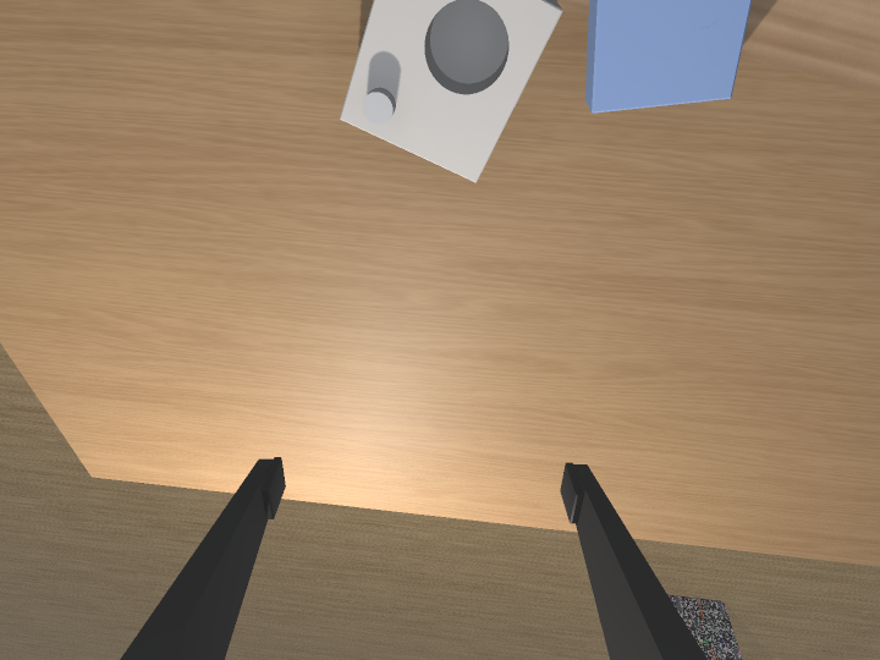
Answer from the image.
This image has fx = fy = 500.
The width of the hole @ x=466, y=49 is 32 mm.
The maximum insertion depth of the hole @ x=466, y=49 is 18 mm.
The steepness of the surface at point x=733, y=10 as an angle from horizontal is 0°.
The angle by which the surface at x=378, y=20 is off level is 0°.
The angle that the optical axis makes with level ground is 51°.
